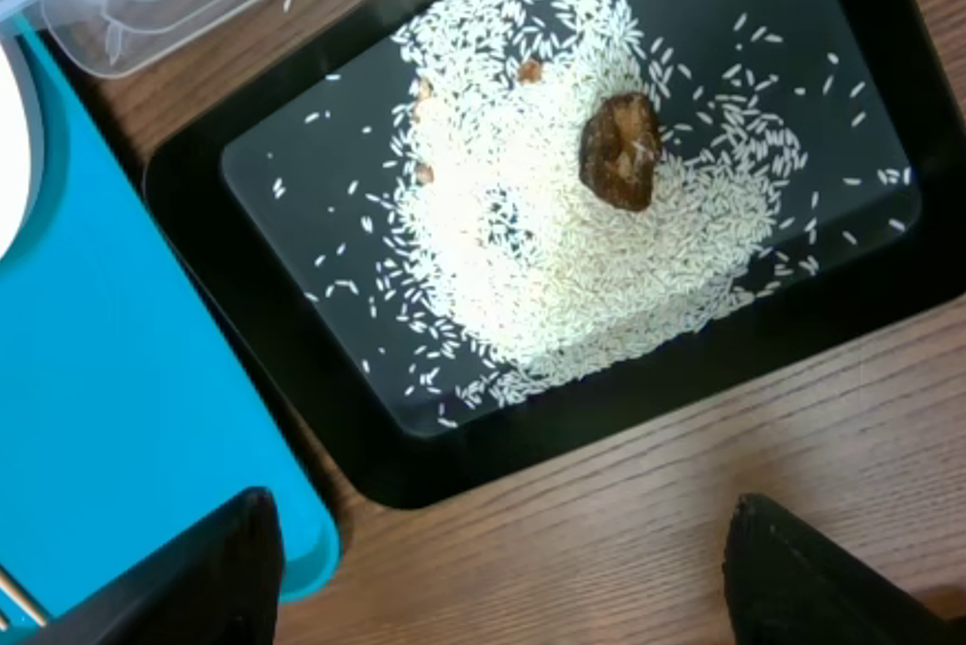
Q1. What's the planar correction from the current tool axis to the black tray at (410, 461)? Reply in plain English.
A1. Move the gripper 1.7 inches left and 6.1 inches down.

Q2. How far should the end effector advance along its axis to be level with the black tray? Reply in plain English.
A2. Roughly 7.9 inches.

